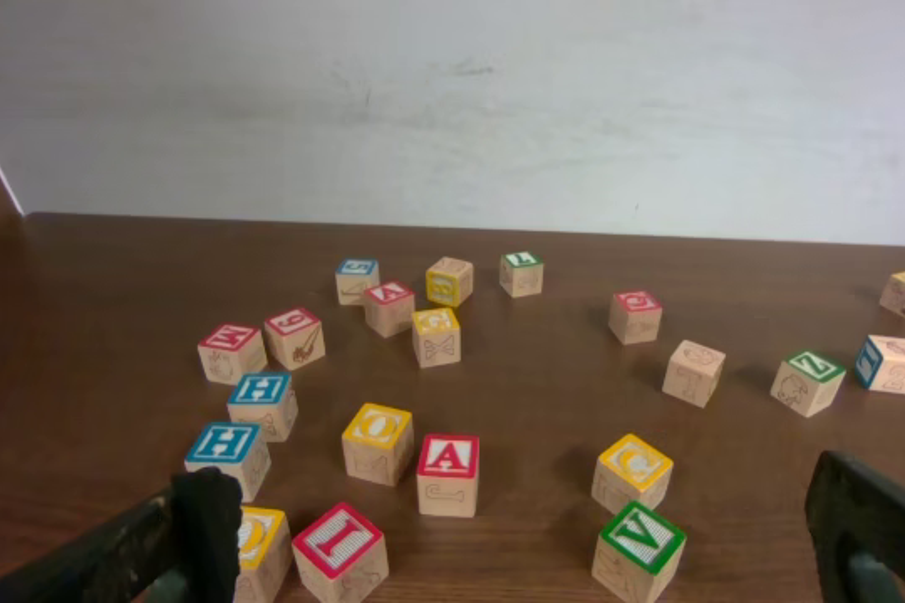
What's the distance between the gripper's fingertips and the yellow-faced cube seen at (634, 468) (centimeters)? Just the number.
21.0

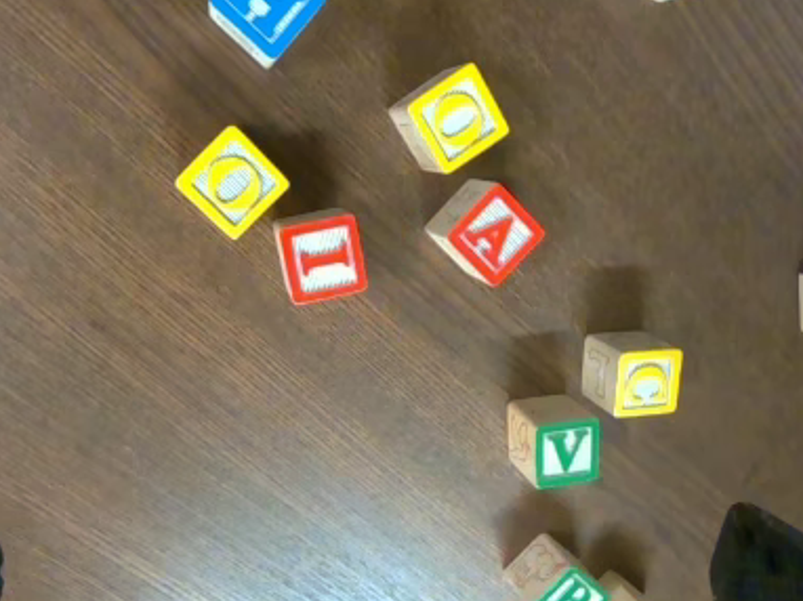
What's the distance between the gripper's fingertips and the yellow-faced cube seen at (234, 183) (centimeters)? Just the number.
17.8

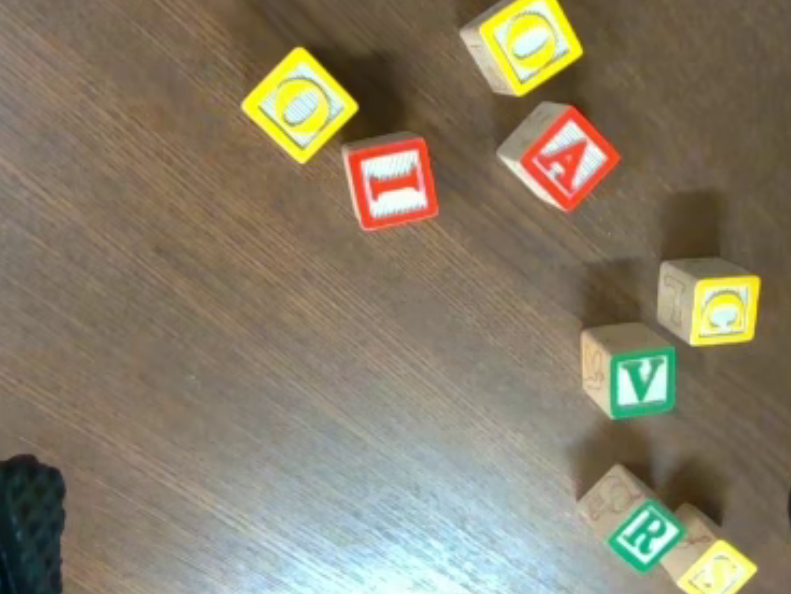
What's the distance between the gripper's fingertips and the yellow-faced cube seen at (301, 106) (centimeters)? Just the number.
17.8

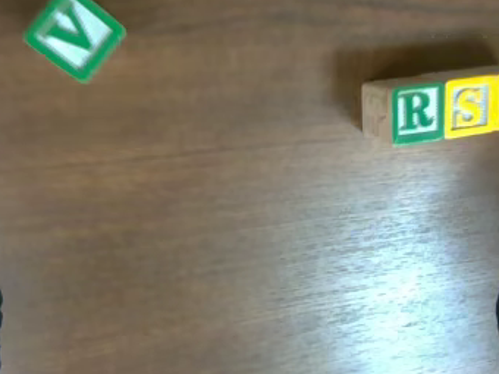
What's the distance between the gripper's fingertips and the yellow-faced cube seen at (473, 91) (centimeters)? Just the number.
20.3

